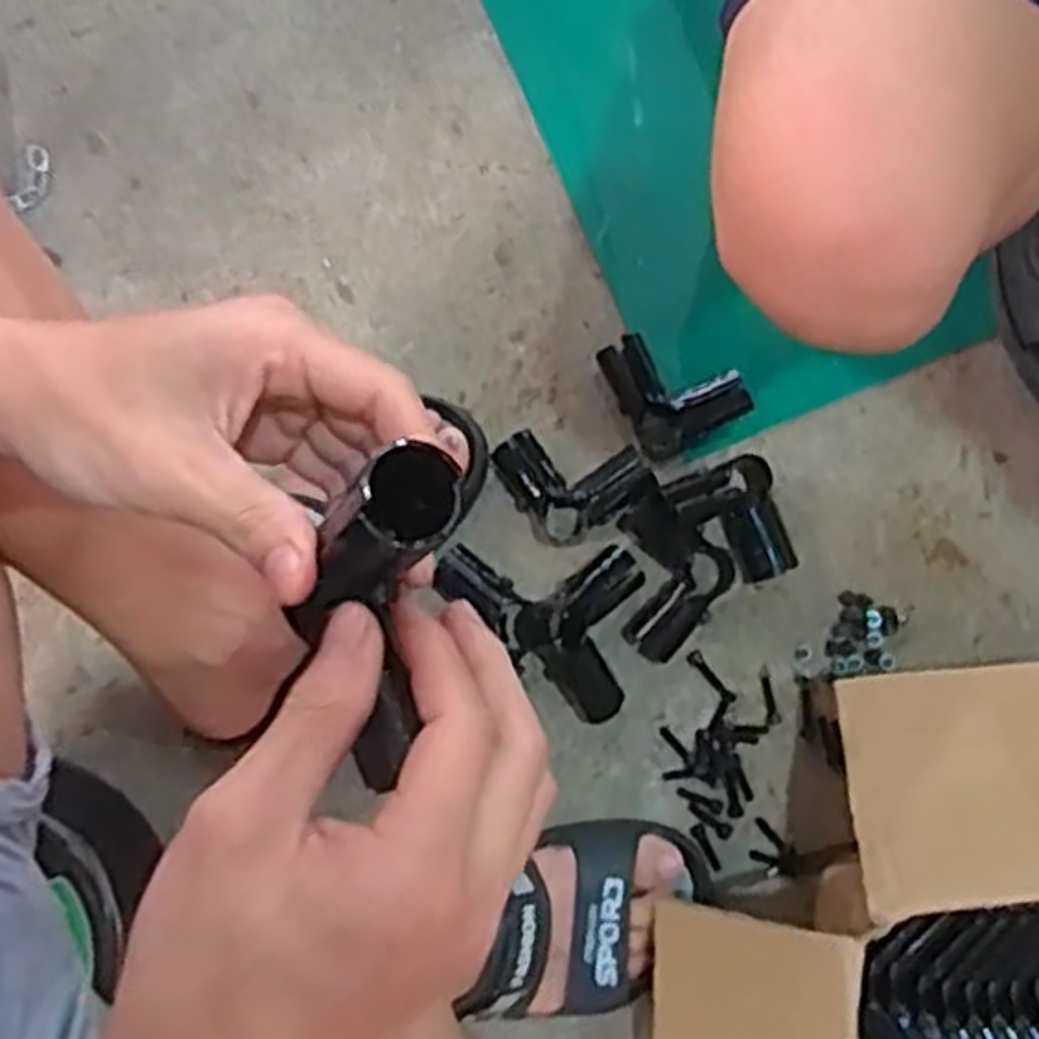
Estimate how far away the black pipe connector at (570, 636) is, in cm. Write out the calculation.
Edges: (601, 549), (599, 725)
True size ~ 11.3 cm
Size in pixels = sqrt((601 - 599)**2 + (725 - 549)**2) = 176 px
Focal length ~ 1120 px
Depth = focal length * true size / size in pixels = 1120 * 11.3 / 176 = 71.9 cm
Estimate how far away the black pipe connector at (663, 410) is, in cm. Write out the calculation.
Edges: (624, 333), (692, 450)
True size ~ 9.2 cm
Size in pixels = sqrt((692 - 624)**2 + (450 - 333)**2) = 135 px
Depth = focal length * true size / size in pixels = 1120 * 9.2 / 135 = 76.3 cm
